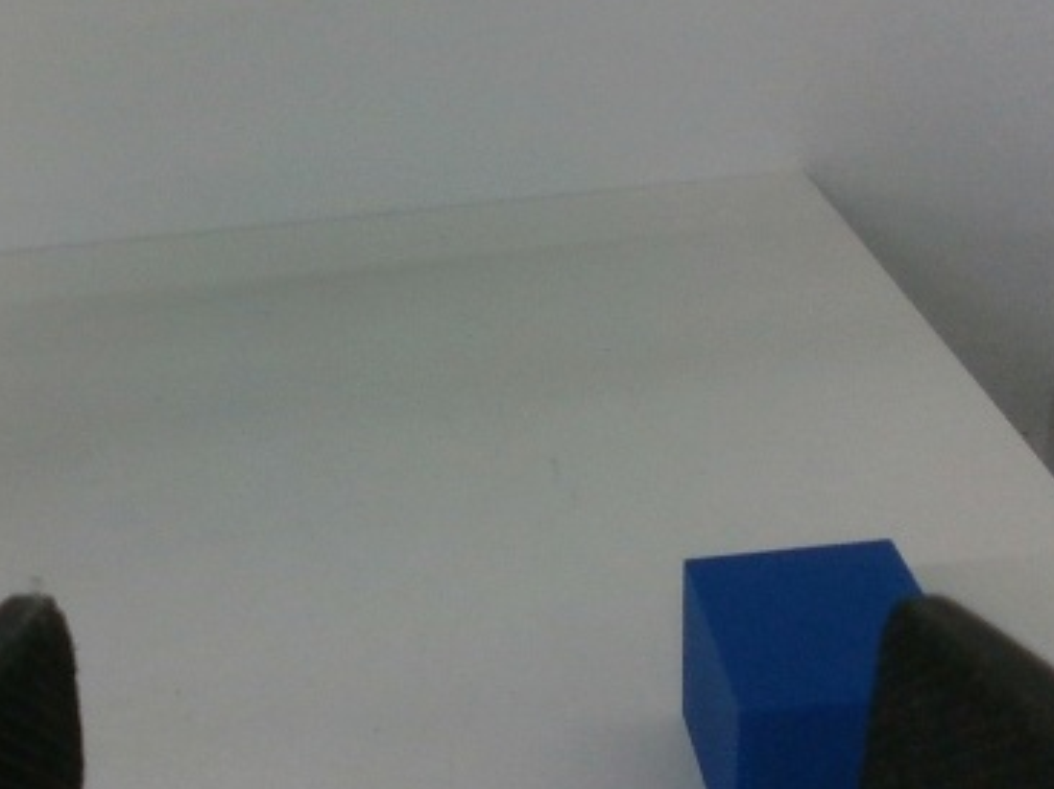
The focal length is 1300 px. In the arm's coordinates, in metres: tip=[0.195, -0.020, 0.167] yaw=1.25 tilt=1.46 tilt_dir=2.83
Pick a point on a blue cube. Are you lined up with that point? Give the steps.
Blue cube: pixel (799, 689)
Spot straight below the gripper: below the image
Gap right in the image ≈ 0.066 m
Gap up in the image ≈ 0.118 m
Image right, in the arm's axes = (cos(yaw), sin(yaw)) = (cos(1.25), sin(1.25)) = (0.315, 0.949)
Image up, in the arm's axes = (-sin(yaw), cos(yaw)) = (-0.949, 0.315)
Move = gap right × image right + gap up × image up = 0.066 × (0.315, 0.949) + 0.118 × (-0.949, 0.315) = (-0.091, 0.100) m
Goal = tip + move = (0.195, -0.020) + (-0.091, 0.100) = (0.104, 0.080) m
Distance to move = √((-0.091)² + 0.100²) = 0.135 m
Lined up (within 0.02 m)? 0.135 ≥ 0.02, so no
